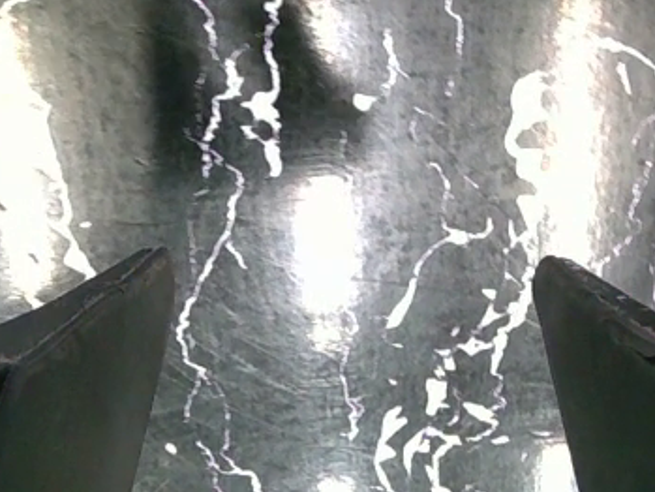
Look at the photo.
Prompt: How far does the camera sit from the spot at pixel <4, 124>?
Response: 20.9 cm

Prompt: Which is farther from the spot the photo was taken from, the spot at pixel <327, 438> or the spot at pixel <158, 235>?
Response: the spot at pixel <327, 438>

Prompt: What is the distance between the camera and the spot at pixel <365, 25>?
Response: 21.7 cm

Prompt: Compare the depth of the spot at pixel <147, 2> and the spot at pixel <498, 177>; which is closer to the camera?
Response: the spot at pixel <147, 2>

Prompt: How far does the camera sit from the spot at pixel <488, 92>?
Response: 23.1 cm

